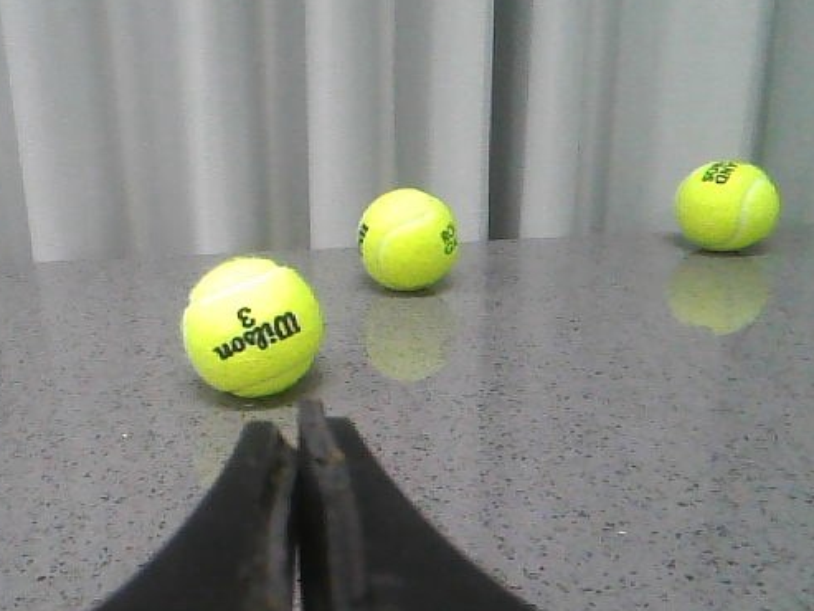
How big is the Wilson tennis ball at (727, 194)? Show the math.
Actual size ≈ 6.4 cm
Endpoints: (727, 161), (727, 250)
Size in pixels = 250 − 161 = 89 px
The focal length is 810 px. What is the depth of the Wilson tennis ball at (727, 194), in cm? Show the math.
Depth = focal length × actual size / size in pixels = 810 × 6.4 / 89 = 58.2 cm
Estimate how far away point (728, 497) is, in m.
0.297
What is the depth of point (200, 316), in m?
0.375
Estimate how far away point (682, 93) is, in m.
0.658
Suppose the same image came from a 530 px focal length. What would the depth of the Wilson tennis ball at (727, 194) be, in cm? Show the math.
Depth = focal length × actual size / size in pixels = 530 × 6.4 / 89 = 38.1 cm
